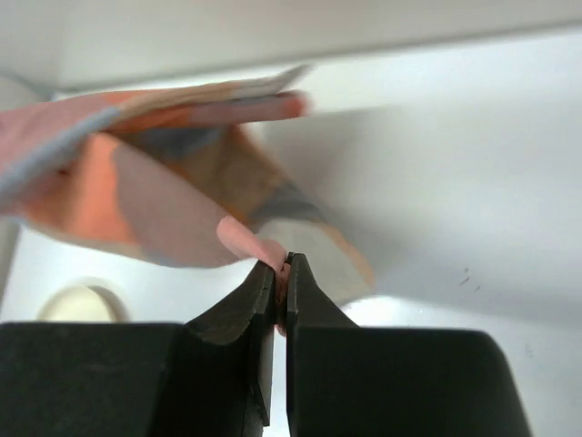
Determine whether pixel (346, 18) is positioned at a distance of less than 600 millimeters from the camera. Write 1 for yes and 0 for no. 1
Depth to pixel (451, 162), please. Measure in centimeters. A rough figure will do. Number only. 43
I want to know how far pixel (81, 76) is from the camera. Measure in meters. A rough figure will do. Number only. 0.64
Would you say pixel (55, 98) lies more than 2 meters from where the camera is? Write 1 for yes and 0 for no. 0
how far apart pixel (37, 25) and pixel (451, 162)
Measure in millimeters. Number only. 595
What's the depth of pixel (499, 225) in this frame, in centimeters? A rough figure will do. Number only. 39
